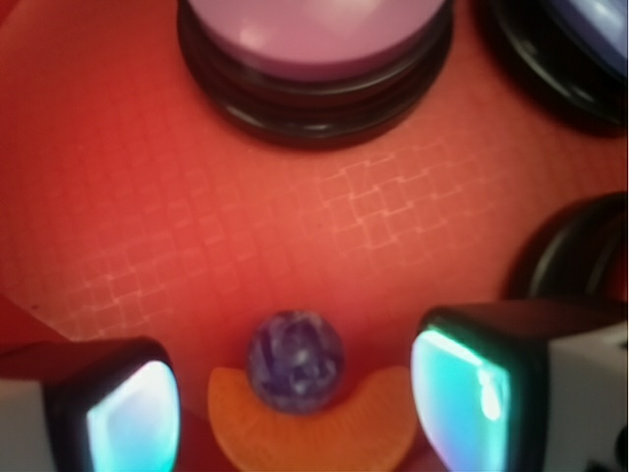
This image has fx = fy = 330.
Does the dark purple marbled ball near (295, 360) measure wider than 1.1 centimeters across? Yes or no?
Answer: Yes.
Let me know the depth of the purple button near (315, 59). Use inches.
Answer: Around 2.9 inches.
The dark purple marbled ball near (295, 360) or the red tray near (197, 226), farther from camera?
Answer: The red tray.
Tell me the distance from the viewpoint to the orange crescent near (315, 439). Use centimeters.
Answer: Around 8.2 centimeters.
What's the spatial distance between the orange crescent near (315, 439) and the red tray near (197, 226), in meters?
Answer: Around 0.069 meters.
